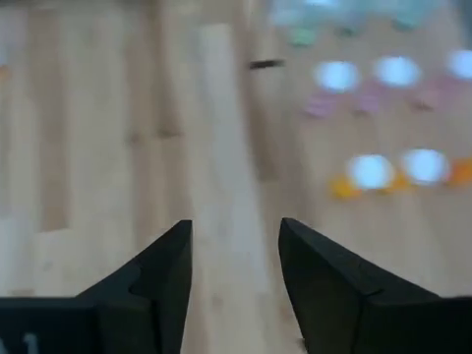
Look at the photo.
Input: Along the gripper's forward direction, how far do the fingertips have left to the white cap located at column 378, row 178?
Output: About 26.3 cm.
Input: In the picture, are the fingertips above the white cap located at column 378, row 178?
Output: No.
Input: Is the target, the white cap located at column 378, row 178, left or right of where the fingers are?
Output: Confirmed: right.
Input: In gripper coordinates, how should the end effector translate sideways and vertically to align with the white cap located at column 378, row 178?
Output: Move 19.7 cm right and 7.9 cm down.
